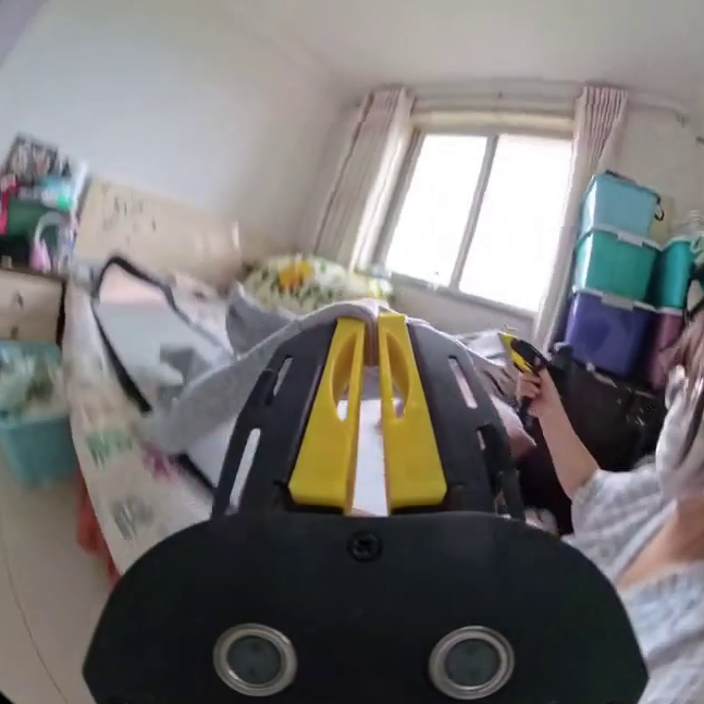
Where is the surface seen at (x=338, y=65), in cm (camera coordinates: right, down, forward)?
(-19.1, -279.8, 217.3)

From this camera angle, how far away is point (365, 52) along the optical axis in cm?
189.7

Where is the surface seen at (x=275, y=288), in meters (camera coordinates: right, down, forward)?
(-0.538, -0.429, 2.080)

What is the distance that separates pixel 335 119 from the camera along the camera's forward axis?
272.2cm

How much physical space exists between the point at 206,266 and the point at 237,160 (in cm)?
95.3

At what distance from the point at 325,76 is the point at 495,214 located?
7.638 feet

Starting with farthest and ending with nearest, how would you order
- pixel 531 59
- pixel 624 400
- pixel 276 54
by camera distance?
pixel 276 54
pixel 531 59
pixel 624 400

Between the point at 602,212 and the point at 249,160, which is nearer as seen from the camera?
the point at 602,212

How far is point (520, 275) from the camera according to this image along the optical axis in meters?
1.992

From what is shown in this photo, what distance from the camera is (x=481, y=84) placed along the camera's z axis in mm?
1884

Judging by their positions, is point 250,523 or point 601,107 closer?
point 250,523

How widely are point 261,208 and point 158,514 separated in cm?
271.2

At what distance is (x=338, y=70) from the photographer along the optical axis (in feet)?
7.376

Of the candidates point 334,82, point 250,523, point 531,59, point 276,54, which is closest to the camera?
point 250,523

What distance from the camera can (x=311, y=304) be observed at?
1.941 meters

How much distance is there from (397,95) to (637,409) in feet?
10.497

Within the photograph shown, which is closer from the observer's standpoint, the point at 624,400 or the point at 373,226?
the point at 624,400

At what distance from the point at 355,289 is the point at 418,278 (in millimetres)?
671

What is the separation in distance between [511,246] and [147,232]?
107.79 inches

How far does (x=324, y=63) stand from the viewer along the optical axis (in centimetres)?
217.5

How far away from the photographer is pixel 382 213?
2593mm

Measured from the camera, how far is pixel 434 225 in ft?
7.907

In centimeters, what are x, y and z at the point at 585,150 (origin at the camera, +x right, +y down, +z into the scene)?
(161.5, -133.1, 140.2)
